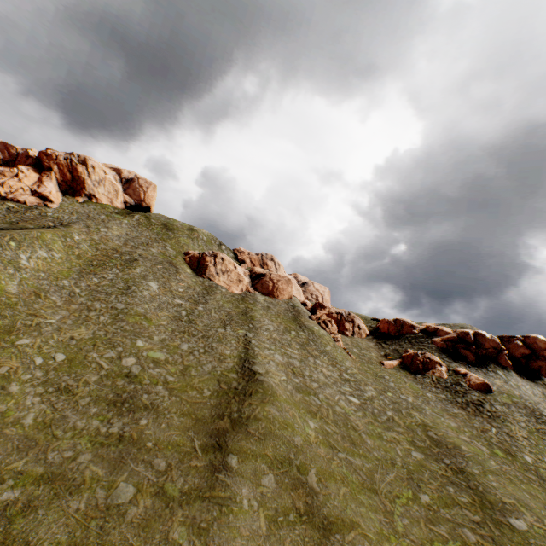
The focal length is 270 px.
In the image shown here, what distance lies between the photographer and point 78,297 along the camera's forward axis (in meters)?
33.7

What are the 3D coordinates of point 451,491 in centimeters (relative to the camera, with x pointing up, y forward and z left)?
(-1731, 2159, -1414)

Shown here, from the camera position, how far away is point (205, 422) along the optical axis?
21.9 meters

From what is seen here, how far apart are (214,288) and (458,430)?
40.7 metres

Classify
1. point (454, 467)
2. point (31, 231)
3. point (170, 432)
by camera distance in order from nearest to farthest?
point (170, 432) → point (454, 467) → point (31, 231)

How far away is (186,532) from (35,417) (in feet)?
43.8

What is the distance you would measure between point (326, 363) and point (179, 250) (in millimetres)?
42653

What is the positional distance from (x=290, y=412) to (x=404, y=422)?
47.1 feet

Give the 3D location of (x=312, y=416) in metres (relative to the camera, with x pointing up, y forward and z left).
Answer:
(-13.64, 25.91, -3.76)

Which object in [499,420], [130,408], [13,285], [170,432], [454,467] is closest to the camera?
[170,432]

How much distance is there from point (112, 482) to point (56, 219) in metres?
53.1

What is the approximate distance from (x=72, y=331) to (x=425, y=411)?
4079 centimetres

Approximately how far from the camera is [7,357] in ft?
74.2

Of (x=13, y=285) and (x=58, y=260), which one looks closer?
(x=13, y=285)

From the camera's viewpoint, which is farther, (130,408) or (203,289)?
(203,289)

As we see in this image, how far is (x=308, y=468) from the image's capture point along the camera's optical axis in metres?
20.0

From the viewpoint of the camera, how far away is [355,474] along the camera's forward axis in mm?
20938

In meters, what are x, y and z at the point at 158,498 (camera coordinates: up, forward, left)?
(-12.95, 15.67, 6.59)

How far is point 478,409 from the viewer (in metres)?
34.9

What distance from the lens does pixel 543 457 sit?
92.7 ft

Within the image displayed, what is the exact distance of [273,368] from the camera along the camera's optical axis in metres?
30.7

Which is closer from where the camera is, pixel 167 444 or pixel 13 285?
pixel 167 444

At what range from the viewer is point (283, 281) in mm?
58969
